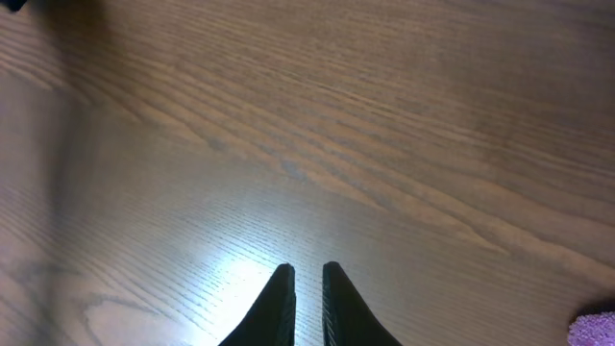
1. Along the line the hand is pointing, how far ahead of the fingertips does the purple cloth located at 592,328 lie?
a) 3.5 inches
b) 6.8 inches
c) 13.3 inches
a) 3.5 inches
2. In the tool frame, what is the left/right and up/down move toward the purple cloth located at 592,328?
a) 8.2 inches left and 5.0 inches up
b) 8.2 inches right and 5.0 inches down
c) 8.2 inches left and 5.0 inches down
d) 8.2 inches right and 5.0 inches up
b) 8.2 inches right and 5.0 inches down
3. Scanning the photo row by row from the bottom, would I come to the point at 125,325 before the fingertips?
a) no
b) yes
b) yes
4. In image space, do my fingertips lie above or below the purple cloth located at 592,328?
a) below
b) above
b) above
